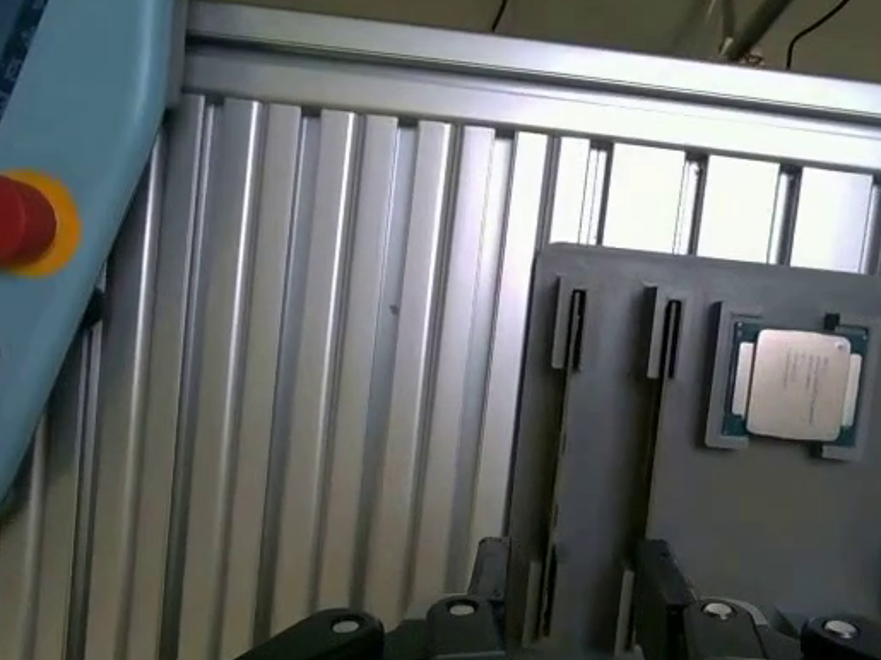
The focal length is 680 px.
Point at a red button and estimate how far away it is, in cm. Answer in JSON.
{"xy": [12, 212], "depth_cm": 21.7}
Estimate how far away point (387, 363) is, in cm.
28.6
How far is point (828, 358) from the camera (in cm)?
26.1
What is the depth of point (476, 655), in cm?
9.0
